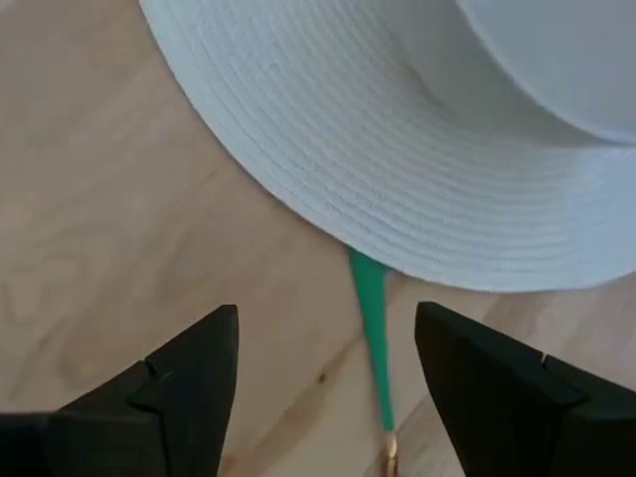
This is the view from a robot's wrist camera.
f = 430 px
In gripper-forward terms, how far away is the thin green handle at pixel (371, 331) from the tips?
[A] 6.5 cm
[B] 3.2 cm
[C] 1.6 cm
A
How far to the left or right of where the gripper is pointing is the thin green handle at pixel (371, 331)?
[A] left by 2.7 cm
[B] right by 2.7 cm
B
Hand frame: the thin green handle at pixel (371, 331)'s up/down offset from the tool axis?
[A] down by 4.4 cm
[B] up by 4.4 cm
A
